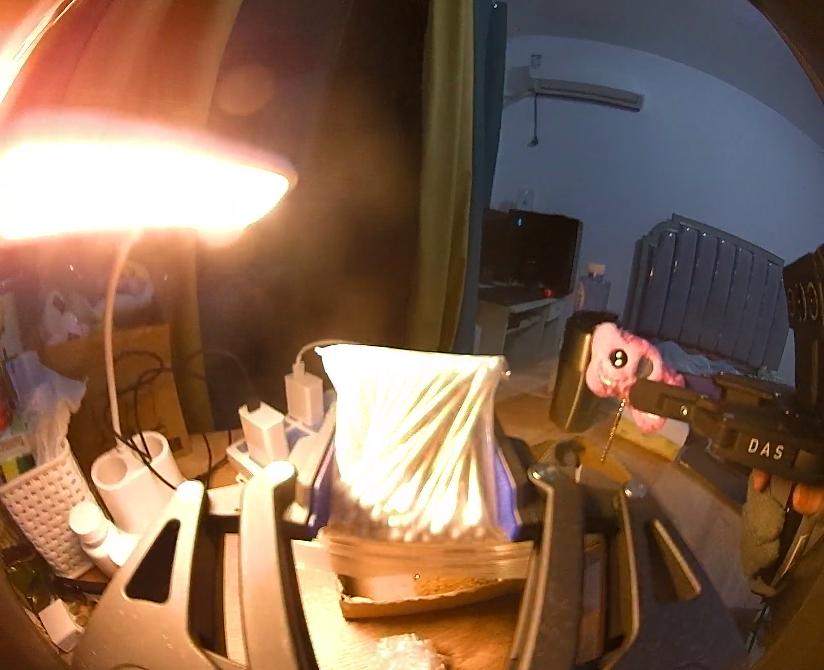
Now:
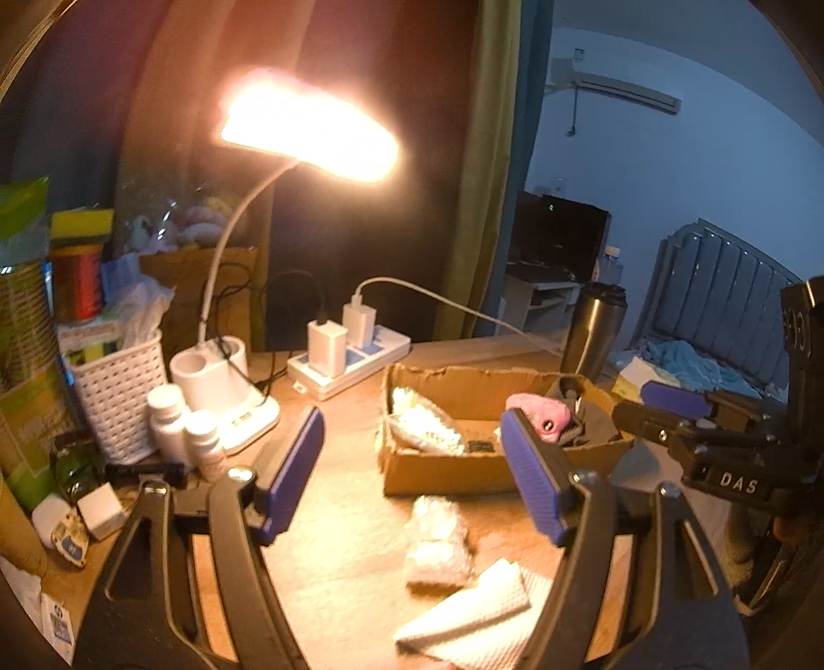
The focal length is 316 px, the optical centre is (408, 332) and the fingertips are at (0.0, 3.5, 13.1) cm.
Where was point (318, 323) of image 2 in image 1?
[249, 409]
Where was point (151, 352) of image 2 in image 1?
[62, 468]
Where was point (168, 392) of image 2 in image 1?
[88, 514]
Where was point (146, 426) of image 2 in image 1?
[78, 542]
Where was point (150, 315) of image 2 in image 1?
[55, 423]
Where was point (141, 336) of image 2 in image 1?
[50, 449]
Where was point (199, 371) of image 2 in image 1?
[120, 481]
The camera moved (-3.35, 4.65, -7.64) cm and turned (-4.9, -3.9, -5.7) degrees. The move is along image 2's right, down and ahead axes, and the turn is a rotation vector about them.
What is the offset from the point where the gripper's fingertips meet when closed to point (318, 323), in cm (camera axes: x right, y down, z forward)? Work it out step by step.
Match in image 1: (249, 409)
Lens distortion: too large to triangulate
Estimated depth ≈ 35.7 cm
Right of the camera ≈ -10.5 cm
Down from the camera ≈ -1.0 cm
Offset = (right, down, depth) - fingertips = (-10.5, -1.0, 35.7) - (0.0, 3.5, 13.1) = (-10.5, -4.5, 22.6) cm
If I closed now, would that point be between the fingertips? no
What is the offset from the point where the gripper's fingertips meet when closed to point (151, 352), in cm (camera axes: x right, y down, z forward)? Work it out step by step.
Match in image 1: (62, 468)
Lens distortion: too large to triangulate
Estimated depth ≈ 19.9 cm
Right of the camera ≈ -21.6 cm
Down from the camera ≈ 1.7 cm
Offset = (right, down, depth) - fingertips = (-21.6, 1.7, 19.9) - (0.0, 3.5, 13.1) = (-21.6, -1.8, 6.8) cm
If I closed now, would that point be between the fingertips? no
